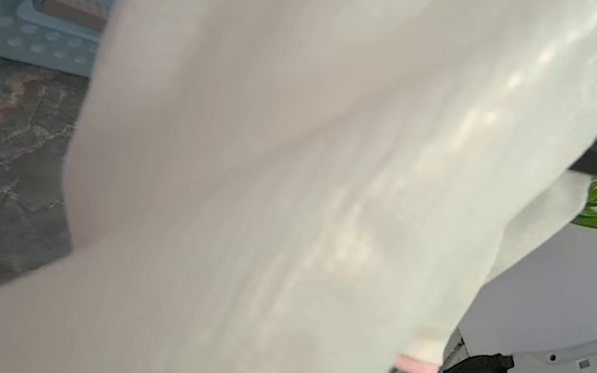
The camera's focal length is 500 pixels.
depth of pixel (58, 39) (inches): 12.3
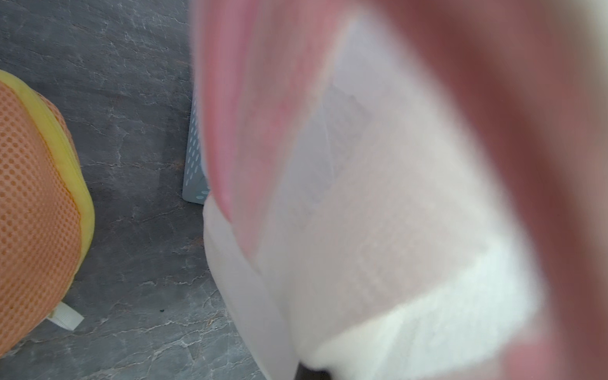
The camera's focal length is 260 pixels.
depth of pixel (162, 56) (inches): 16.0
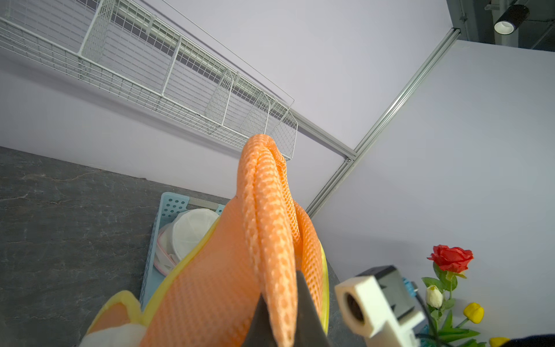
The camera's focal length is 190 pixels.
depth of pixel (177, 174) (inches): 24.6
